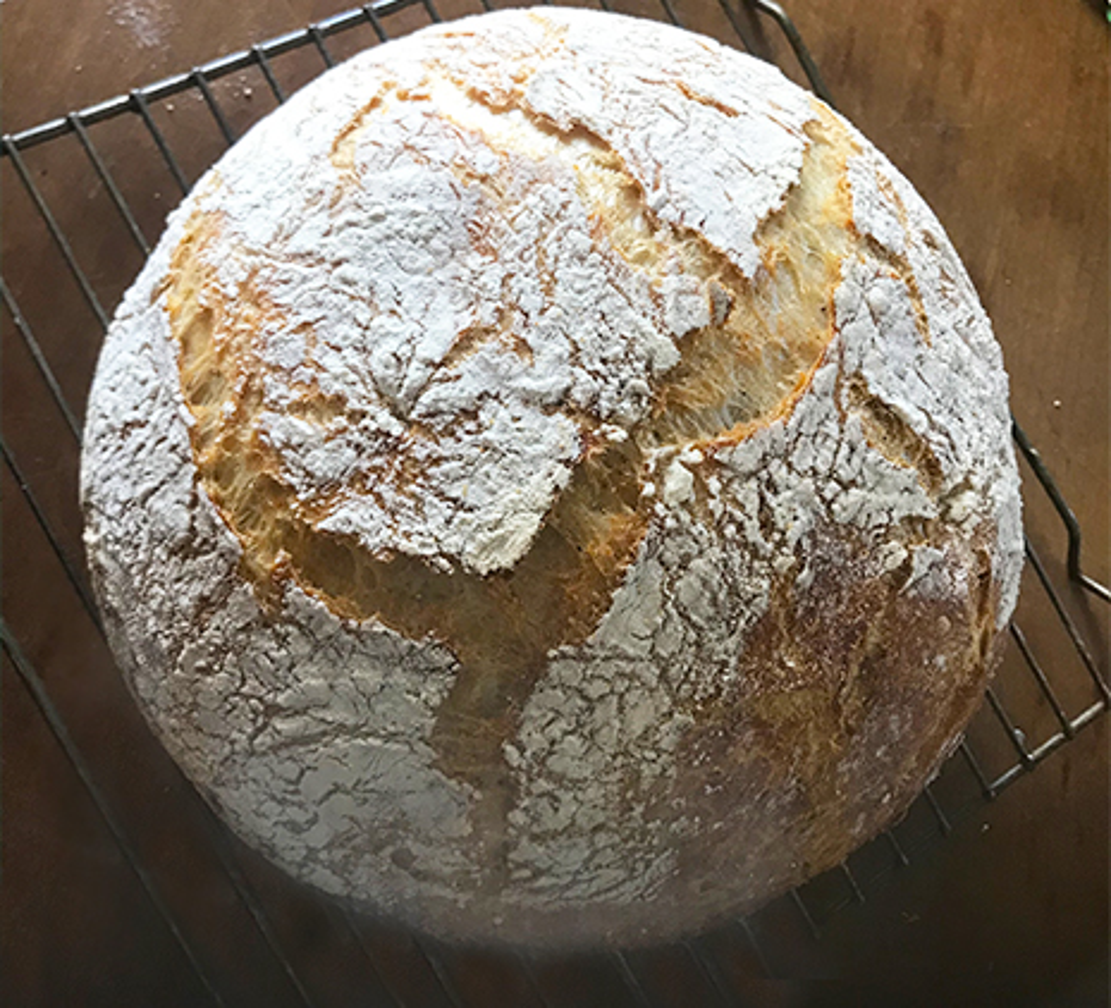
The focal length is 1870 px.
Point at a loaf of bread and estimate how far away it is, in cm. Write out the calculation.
Position in the image: (555, 481)
Endpoints: (197, 187), (921, 782)
Apparent span = sqrt((921 - 197)**2 + (782 - 187)**2) = 937 px
Real span ~ 22.0 cm
Distance from the camera = focal length * real span / apparent span = 1870 * 22.0 / 937 = 43.9 cm
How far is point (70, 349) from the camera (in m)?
0.56
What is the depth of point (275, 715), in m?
0.44
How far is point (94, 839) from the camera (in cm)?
54.4
